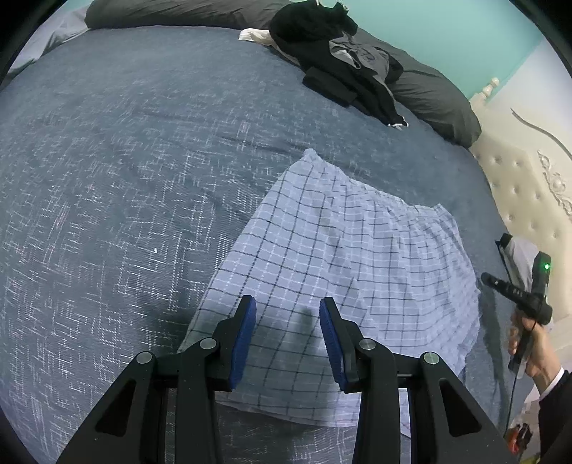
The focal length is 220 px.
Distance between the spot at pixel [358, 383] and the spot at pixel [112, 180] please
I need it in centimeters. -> 20.3
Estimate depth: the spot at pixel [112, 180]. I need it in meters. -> 0.130
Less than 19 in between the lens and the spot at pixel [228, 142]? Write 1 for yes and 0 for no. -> 1
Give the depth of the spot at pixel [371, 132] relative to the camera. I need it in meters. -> 0.382
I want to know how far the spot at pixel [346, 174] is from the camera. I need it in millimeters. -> 254
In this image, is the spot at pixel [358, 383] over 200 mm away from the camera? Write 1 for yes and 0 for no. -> 0
